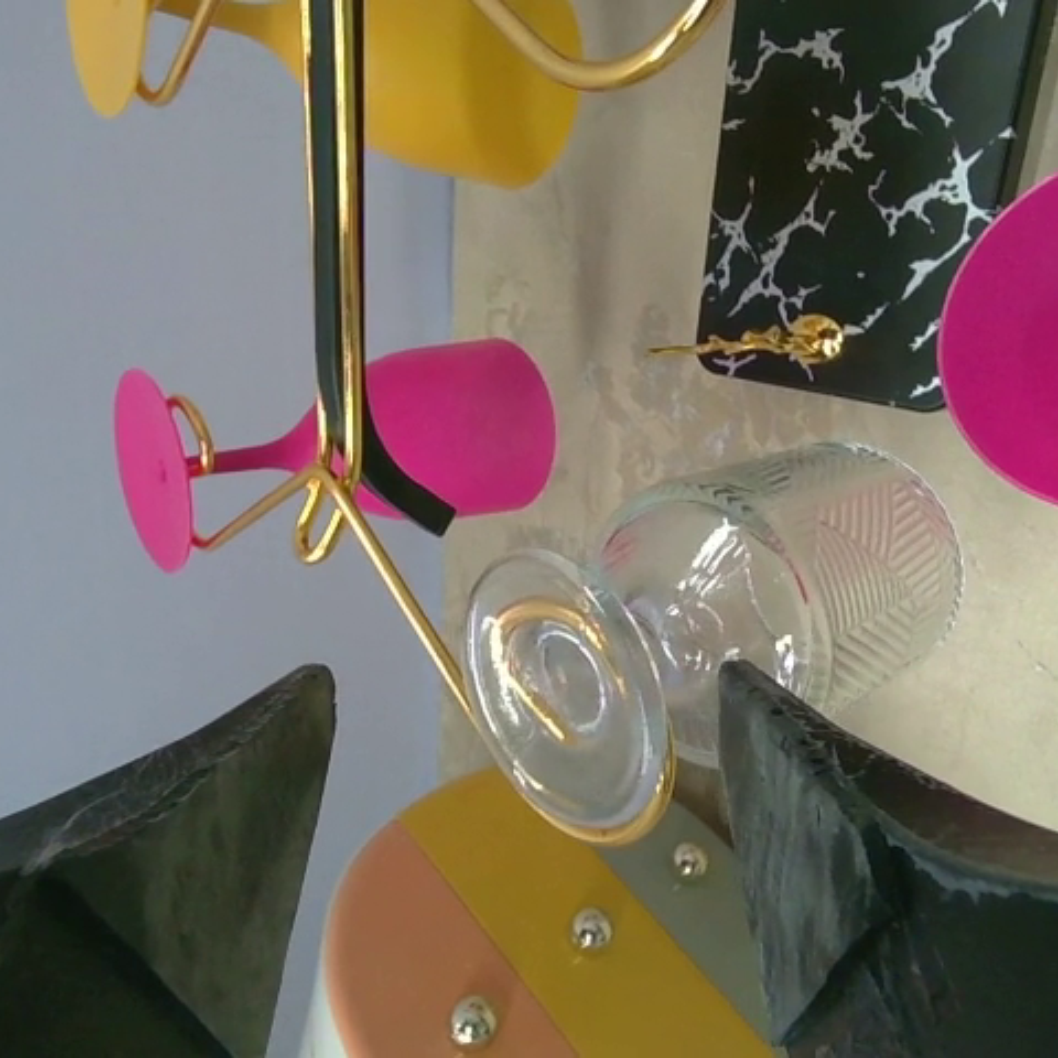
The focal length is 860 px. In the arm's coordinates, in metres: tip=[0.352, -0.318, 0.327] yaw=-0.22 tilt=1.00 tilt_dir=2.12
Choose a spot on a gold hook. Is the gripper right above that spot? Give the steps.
Gold hook: at (591, 76)
Where the gripper would land: (604, 655)
Error right in the picture ≈ 0.000 m
Error up in the picture ≈ 0.100 m
Picture right, in the arm's axes = (cos(yaw), sin(yaw)) = (cos(-0.22), sin(-0.22)) = (0.976, -0.218)
Picture up, in the arm's axes = (-sin(yaw), cos(yaw)) = (0.218, 0.976)
Move = error right × picture right + error up × picture up = 0.000 × (0.976, -0.218) + 0.100 × (0.218, 0.976) = (0.022, 0.098) m
Target = tip + move = (0.352, -0.318) + (0.022, 0.098) = (0.374, -0.220) m
Length of the move = √(0.022² + 0.098²) = 0.100 m
Lined up (within 0.02 m)? 0.100 ≥ 0.02, so no
